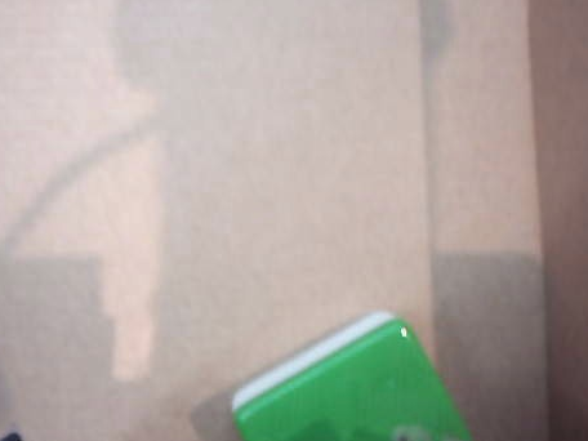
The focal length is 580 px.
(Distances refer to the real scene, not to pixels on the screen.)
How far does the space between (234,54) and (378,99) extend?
39mm

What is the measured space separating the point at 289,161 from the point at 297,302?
1.41 inches

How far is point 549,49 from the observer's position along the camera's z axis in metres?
0.15

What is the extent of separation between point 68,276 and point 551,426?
12.7 centimetres

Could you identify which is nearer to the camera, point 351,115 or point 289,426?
point 289,426

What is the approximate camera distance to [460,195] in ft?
0.51

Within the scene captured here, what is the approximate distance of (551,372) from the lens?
15.2 cm

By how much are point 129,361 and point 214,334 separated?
0.072ft

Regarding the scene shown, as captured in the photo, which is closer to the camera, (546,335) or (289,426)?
(289,426)

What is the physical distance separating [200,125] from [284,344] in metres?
0.06

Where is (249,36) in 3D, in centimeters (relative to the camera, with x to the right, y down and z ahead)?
(-1.1, -4.7, 15.0)

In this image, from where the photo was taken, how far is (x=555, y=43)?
14.7 cm

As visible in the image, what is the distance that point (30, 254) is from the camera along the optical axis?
0.14m

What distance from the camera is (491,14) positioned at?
0.16 metres

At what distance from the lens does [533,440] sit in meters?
0.15

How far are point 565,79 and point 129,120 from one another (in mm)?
106

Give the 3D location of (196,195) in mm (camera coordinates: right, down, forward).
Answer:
(-25, -6, 147)

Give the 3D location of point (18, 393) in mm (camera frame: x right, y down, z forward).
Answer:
(-67, 42, 140)

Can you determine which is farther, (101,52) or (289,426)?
(101,52)

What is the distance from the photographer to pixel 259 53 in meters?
0.15

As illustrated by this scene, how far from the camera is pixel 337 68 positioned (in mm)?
152
